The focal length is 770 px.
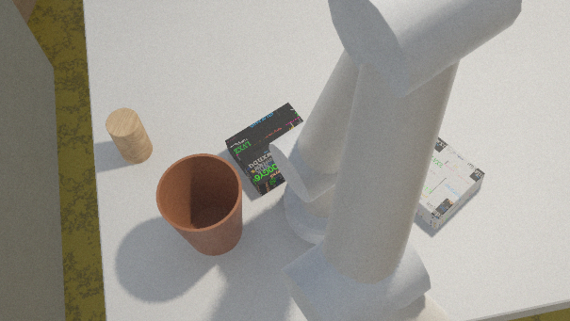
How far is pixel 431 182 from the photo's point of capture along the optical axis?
82.6 centimetres

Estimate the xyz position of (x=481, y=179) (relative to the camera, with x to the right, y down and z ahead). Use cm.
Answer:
(21.4, 2.1, 83.4)

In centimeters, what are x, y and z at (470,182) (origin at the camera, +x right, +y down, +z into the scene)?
(19.9, 2.3, 82.2)

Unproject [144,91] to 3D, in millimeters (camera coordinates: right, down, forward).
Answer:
(-174, -85, 954)

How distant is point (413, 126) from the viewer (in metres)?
0.415

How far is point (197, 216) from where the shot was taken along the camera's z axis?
86.2 cm

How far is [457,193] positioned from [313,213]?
0.156m

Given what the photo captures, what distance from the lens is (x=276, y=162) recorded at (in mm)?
755

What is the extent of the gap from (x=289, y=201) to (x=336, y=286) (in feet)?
1.163

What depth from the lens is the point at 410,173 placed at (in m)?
0.434

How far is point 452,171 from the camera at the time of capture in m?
0.830

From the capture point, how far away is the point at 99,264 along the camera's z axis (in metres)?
1.868

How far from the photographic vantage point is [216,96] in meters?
0.941

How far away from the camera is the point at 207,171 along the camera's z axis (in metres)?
0.811

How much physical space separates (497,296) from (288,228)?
0.765 feet
